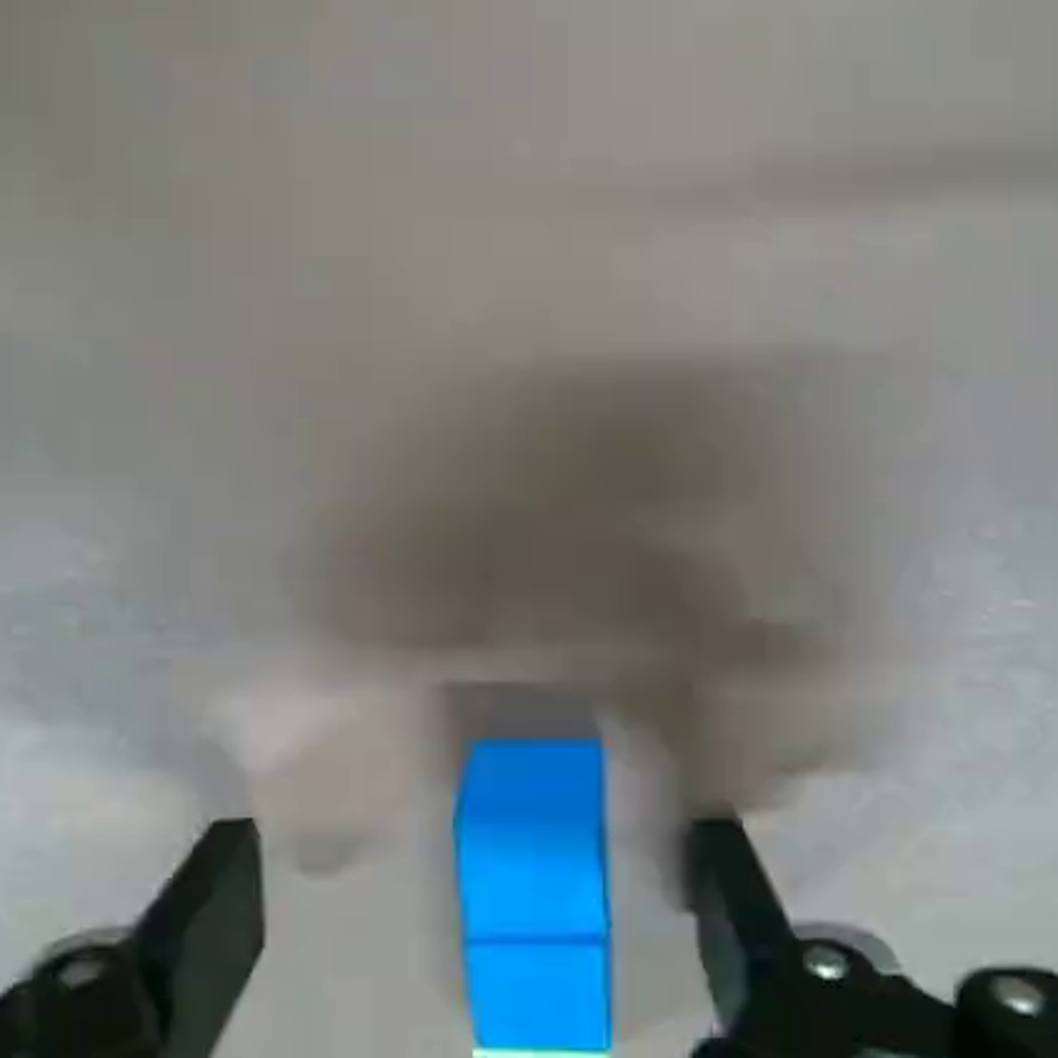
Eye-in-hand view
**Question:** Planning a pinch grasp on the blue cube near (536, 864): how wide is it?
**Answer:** roughly 1.8 cm

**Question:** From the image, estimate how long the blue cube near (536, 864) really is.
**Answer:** roughly 2.7 cm

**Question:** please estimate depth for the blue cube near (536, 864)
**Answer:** roughly 12.0 cm

